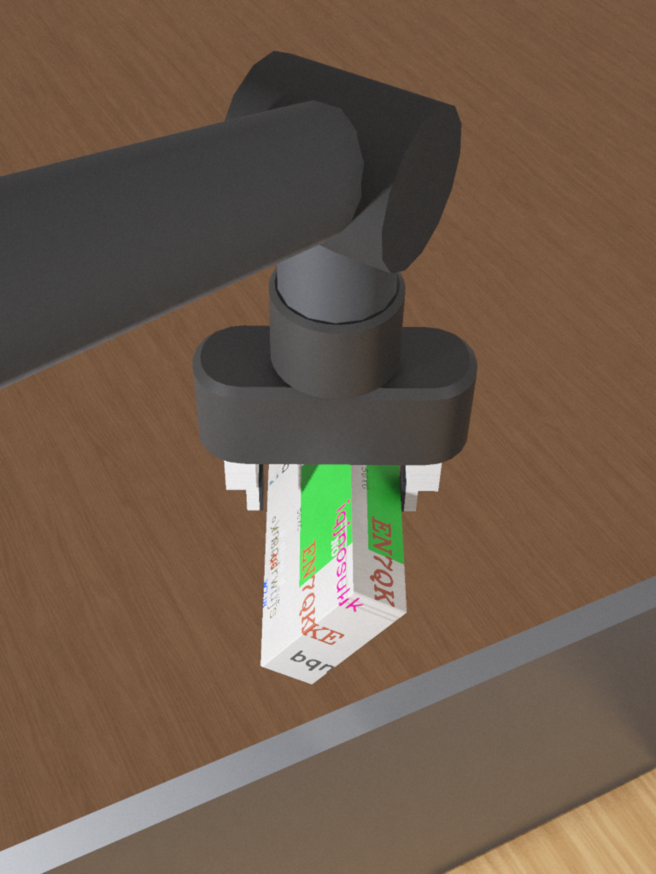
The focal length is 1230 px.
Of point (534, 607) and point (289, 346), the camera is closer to point (289, 346).
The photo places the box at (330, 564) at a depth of sixty-eight centimetres.
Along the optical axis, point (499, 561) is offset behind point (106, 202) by one hundred ninety-seven centimetres.
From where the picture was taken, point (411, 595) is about two hundred twenty-six centimetres away.
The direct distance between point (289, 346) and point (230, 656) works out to one hundred sixty centimetres.
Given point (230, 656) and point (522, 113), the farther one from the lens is point (522, 113).
